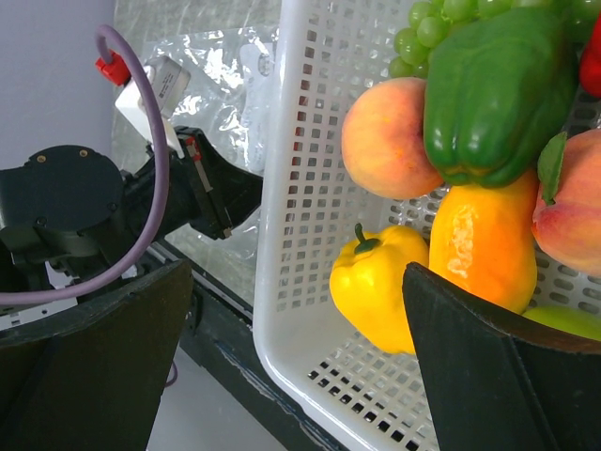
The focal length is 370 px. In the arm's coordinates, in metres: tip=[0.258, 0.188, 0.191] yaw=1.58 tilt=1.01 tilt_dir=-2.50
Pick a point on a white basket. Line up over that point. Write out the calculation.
White basket: at (362, 392)
Going straight down, the gripper lands at: (434, 235)
Gap right in the picture: about -0.037 m
Gap up in the picture: about -0.114 m
Picture right, in the arm's axes = (cos(yaw), sin(yaw)) = (cos(1.58), sin(1.58)) = (-0.009, 1.000)
Picture up, in the arm's axes = (-sin(yaw), cos(yaw)) = (-1.000, -0.009)
Move = gap right * picture right + gap up * picture up = -0.037 * (-0.009, 1.000) + (-0.114) * (-1.000, -0.009) = (0.114, -0.036) m
Goal = tip + move = (0.258, 0.188) + (0.114, -0.036) = (0.372, 0.152) m
Distance to move = sqrt(0.114^2 + (-0.036)^2) = 0.120 m
Lined up before the move (within 0.02 m)? 0.120 >= 0.02, so no
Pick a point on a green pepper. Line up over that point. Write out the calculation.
Green pepper: at (501, 86)
Going straight down, the gripper lands at: (434, 235)
Gap right in the picture: about 0.046 m
Gap up in the picture: about 0.080 m
Picture right, in the arm's axes = (cos(yaw), sin(yaw)) = (cos(1.58), sin(1.58)) = (-0.009, 1.000)
Picture up, in the arm's axes = (-sin(yaw), cos(yaw)) = (-1.000, -0.009)
Move = gap right * picture right + gap up * picture up = 0.046 * (-0.009, 1.000) + 0.080 * (-1.000, -0.009) = (-0.080, 0.045) m
Goal = tip + move = (0.258, 0.188) + (-0.080, 0.045) = (0.178, 0.233) m
Distance to move = sqrt((-0.080)^2 + 0.045^2) = 0.092 m
Lined up before the move (within 0.02 m)? 0.092 >= 0.02, so no
